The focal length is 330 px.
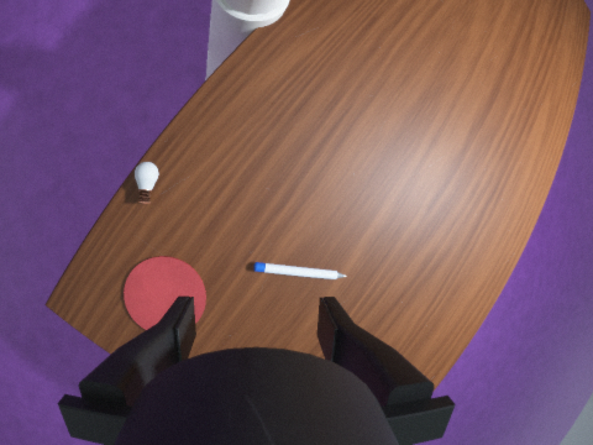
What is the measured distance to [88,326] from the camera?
1.030 feet

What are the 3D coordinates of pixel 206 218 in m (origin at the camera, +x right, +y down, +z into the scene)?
(-0.096, -0.005, 0.343)

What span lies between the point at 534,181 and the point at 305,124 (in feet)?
1.472

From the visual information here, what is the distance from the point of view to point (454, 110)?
0.423 m

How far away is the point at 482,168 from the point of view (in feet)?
1.472

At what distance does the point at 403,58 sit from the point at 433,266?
0.287 m

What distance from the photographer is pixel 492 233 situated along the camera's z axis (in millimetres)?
468

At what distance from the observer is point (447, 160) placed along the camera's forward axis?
0.426 meters

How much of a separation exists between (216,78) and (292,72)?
0.087 meters

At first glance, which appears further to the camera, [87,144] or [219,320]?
[87,144]

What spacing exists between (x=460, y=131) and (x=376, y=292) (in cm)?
26.0

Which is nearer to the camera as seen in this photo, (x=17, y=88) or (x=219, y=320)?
(x=219, y=320)

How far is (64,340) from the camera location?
95.3 cm

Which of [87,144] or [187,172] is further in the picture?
[87,144]

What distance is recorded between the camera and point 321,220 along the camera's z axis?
0.380 meters

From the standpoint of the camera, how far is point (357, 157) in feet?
1.264

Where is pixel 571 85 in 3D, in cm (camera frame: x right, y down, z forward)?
(64.4, -30.7, 53.0)
